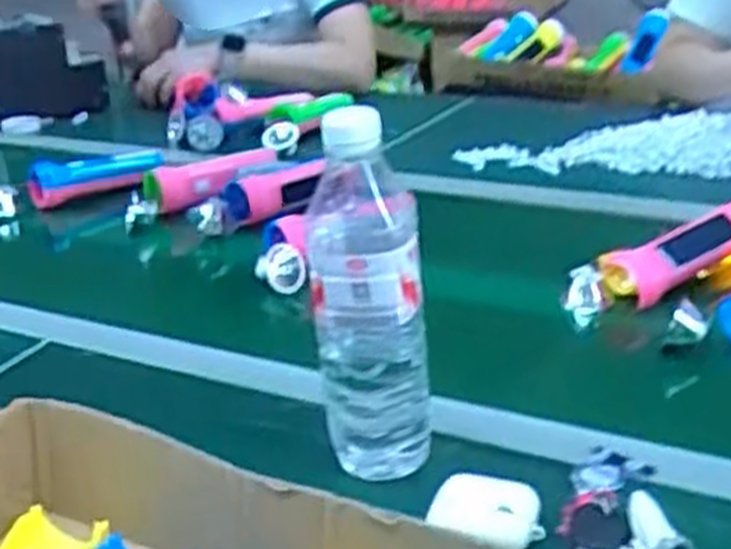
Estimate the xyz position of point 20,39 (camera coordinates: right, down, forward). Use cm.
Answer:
(-53.8, -36.6, 157.6)

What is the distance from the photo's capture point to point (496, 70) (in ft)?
7.003

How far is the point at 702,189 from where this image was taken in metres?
1.157

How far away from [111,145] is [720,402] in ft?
3.373

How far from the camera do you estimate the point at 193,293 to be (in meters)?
1.162

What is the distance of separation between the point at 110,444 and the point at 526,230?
65.1cm

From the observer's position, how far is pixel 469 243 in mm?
1128

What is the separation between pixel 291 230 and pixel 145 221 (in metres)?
0.264

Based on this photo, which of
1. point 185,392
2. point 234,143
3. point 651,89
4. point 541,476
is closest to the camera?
point 541,476

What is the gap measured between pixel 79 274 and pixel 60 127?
0.532 meters

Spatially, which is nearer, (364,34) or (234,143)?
(234,143)

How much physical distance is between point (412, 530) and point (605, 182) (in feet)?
2.700

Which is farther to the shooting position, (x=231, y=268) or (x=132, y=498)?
(x=231, y=268)

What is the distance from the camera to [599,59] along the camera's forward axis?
226.3 centimetres

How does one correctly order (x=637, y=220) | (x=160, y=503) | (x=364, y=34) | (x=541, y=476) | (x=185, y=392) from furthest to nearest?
1. (x=364, y=34)
2. (x=637, y=220)
3. (x=185, y=392)
4. (x=541, y=476)
5. (x=160, y=503)

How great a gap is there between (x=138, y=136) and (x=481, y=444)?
1.039 m

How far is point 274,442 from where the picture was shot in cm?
71.3

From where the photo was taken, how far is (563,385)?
882mm

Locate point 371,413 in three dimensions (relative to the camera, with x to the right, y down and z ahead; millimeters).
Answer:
(4, 88, 638)

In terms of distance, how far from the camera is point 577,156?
127.7 centimetres

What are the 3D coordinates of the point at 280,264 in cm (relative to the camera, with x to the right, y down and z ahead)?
(-8.1, -0.9, 96.4)

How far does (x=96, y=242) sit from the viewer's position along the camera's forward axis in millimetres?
1227

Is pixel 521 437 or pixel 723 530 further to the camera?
pixel 521 437
